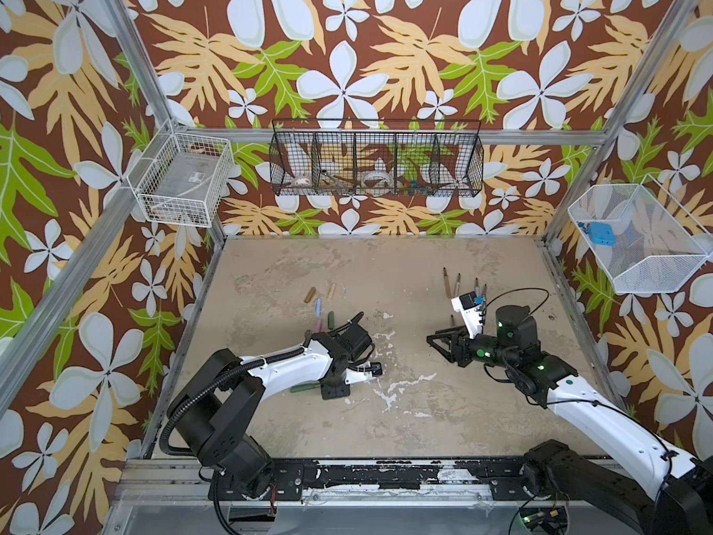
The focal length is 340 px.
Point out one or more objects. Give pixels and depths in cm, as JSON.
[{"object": "black wire basket", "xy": [376, 158], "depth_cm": 100.8}, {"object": "white mesh basket", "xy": [638, 235], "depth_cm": 84.8}, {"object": "black base rail", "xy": [317, 478], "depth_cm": 76.3}, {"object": "white wire basket", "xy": [185, 178], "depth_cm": 87.3}, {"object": "blue object in basket", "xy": [600, 233], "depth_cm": 87.1}]
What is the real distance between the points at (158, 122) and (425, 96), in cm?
68.8
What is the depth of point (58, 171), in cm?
60.1
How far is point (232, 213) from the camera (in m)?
1.187
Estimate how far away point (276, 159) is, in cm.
98.4
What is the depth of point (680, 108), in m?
0.737
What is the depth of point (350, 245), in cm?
120.7
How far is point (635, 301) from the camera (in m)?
0.865
